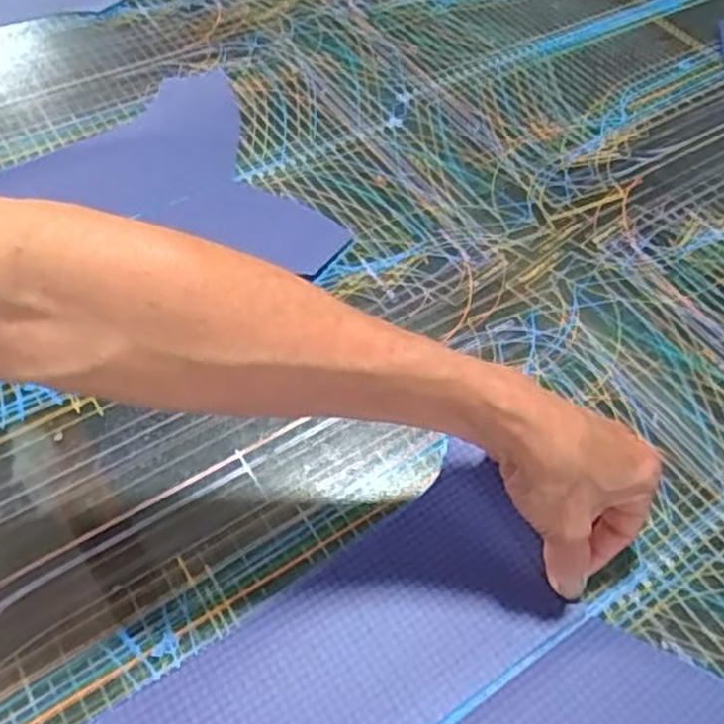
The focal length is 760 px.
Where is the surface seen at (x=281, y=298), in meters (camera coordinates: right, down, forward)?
(-0.034, -0.028, 0.323)

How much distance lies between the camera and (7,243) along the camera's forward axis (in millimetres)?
271

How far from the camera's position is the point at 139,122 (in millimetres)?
620

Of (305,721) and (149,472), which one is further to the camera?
(149,472)

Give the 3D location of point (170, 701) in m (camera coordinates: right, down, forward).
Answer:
(-0.094, 0.166, 0.392)

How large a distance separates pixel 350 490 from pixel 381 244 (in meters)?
0.199

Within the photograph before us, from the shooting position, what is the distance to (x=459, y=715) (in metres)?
0.397

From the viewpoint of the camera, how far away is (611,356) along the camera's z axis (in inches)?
20.73

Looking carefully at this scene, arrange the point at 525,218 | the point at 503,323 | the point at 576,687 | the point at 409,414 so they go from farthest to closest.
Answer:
1. the point at 525,218
2. the point at 503,323
3. the point at 576,687
4. the point at 409,414

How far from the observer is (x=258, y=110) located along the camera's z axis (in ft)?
2.128

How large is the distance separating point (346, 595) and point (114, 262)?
0.229m

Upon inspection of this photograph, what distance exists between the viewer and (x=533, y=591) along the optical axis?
0.433m

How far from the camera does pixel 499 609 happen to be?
42.8 centimetres

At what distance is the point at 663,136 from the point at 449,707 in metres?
0.500

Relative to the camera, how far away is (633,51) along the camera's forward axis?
728mm

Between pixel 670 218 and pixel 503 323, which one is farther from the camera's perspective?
pixel 670 218

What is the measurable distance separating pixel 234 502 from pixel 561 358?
9.32 inches

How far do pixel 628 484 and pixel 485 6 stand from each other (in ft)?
1.833

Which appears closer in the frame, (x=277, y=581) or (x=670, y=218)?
(x=277, y=581)

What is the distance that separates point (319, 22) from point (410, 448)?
1.542ft

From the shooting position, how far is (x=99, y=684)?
1.289 ft

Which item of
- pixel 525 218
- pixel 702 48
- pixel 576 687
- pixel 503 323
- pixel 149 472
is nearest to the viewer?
pixel 576 687

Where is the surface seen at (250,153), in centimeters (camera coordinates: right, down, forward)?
(-9.2, -17.3, 61.7)
